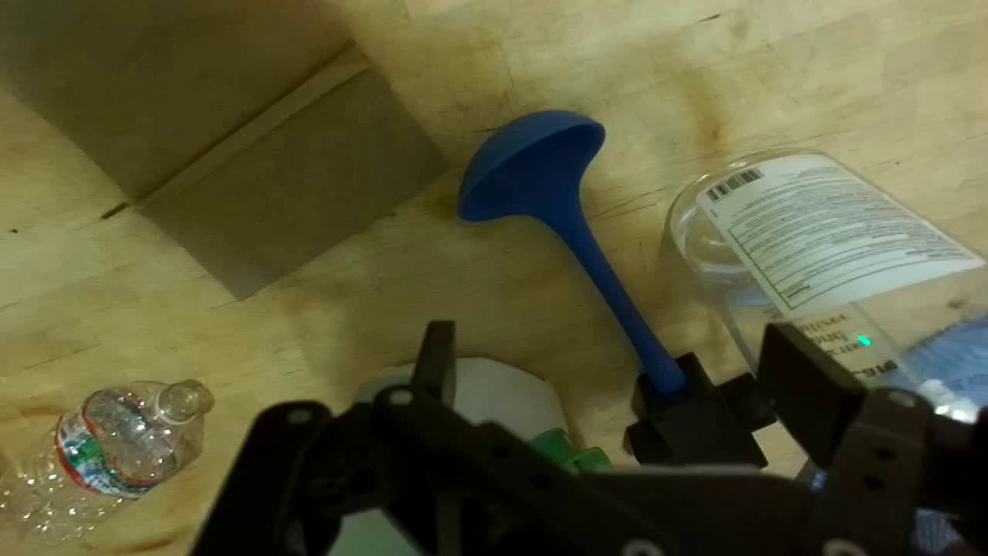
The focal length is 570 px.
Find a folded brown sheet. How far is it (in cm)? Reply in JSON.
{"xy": [297, 185], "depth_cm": 32.9}
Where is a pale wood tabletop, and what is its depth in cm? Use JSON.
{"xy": [363, 324], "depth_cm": 38.4}
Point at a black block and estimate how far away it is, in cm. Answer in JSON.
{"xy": [695, 432], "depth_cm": 37.4}
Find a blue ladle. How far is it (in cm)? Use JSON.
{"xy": [583, 243], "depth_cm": 33.6}
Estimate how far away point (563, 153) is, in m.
0.307
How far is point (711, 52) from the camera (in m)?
0.296
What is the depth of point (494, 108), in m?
0.310
